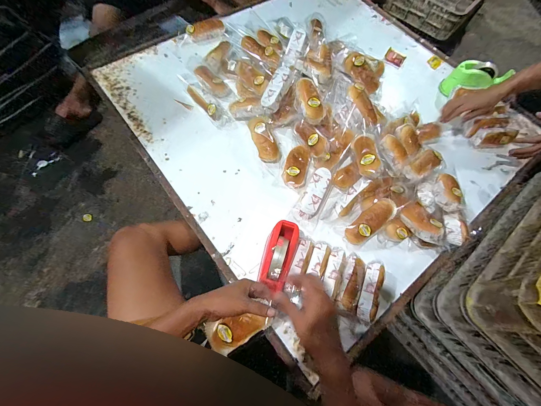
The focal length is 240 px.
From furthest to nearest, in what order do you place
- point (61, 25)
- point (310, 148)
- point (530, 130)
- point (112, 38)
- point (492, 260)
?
point (61, 25), point (112, 38), point (530, 130), point (310, 148), point (492, 260)

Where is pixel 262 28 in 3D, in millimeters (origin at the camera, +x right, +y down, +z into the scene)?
(-34, -692, 967)

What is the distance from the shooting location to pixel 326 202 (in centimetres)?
72.1

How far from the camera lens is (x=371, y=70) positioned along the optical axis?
816 millimetres

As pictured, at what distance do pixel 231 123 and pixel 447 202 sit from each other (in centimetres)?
65.4

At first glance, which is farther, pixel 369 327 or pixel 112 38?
pixel 112 38

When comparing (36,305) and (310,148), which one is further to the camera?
(36,305)

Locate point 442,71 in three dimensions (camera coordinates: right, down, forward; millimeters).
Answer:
(712, -546, 1009)

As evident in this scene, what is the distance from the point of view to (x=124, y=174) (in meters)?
1.043

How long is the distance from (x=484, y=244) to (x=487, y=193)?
9.73 inches

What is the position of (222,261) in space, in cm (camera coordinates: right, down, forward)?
(-12.4, 15.3, 63.5)

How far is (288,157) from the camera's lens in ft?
2.393

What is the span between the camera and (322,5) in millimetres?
1098

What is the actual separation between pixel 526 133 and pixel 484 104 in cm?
30.8

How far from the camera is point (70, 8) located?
4.209 ft

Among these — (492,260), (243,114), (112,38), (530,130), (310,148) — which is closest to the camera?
(492,260)

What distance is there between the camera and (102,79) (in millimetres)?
816

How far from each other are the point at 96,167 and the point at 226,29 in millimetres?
791

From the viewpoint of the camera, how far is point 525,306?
37.4 cm

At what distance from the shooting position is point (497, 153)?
32.18 inches

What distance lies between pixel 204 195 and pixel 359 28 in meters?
1.024

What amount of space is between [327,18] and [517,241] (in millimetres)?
1077

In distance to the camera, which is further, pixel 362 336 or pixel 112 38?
pixel 112 38
